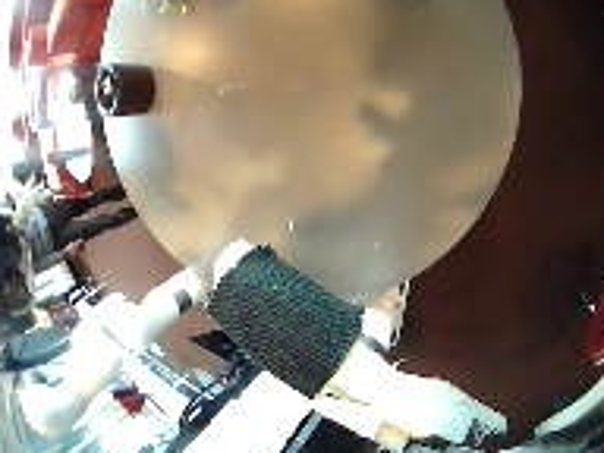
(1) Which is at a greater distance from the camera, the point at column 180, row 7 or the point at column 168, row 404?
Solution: The point at column 168, row 404.
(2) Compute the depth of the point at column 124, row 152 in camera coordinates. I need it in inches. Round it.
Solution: 20 inches.
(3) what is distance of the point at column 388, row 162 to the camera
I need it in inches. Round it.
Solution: 12 inches.
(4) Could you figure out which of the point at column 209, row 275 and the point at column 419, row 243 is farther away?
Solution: The point at column 209, row 275.
